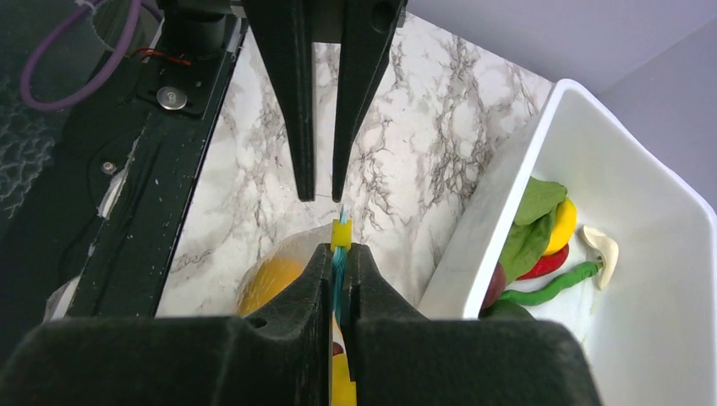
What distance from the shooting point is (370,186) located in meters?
0.470

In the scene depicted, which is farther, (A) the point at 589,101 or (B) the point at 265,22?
(A) the point at 589,101

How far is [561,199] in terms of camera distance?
1.823 feet

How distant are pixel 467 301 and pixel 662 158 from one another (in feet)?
2.067

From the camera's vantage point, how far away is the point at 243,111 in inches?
17.16

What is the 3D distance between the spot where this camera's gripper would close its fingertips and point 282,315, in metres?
0.073

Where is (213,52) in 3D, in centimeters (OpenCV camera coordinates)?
(-17.5, -18.2, 43.0)

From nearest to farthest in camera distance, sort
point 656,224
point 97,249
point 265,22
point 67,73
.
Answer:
1. point 265,22
2. point 97,249
3. point 67,73
4. point 656,224

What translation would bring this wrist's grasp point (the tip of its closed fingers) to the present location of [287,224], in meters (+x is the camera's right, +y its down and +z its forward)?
(-0.074, 0.003, 0.257)

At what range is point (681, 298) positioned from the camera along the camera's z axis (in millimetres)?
462

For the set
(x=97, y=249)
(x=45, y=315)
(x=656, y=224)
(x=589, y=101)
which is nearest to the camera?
(x=45, y=315)

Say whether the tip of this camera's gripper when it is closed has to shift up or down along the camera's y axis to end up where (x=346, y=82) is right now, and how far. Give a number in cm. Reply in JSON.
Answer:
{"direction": "up", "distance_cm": 6.2}

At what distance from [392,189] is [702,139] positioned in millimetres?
567

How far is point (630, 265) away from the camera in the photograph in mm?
555

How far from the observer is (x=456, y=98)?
1.978ft

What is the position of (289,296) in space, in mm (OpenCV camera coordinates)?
(-18, 23, 91)

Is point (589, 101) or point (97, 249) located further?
point (589, 101)

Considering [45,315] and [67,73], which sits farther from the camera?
[67,73]

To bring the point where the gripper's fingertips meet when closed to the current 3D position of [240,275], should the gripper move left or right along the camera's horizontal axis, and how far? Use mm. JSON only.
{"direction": "left", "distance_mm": 114}

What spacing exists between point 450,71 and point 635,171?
1.045 feet

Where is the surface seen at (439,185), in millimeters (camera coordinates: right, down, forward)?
(110, -28, 517)

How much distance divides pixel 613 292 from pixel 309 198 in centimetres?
57.4

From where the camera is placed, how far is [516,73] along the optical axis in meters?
0.706

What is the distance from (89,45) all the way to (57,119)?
0.096 metres

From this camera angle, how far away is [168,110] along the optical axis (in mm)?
396

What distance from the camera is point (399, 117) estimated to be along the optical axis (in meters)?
0.535

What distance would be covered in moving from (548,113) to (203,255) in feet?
1.364
